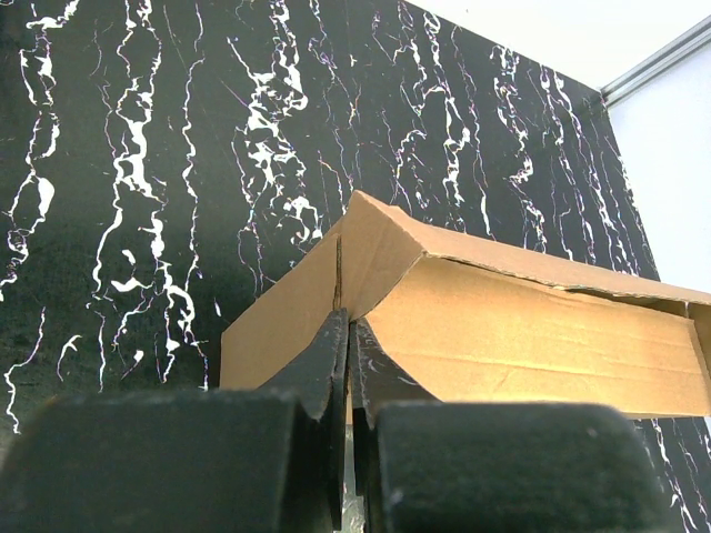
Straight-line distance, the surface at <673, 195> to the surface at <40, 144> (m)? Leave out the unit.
0.835
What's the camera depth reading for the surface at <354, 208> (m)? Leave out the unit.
0.158
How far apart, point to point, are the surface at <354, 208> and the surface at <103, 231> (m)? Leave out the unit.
0.215
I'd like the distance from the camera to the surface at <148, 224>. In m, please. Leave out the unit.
0.306
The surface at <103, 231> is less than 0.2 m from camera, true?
no
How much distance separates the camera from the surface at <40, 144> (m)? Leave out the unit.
0.287
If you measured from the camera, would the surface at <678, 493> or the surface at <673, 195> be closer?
surface at <678, 493>
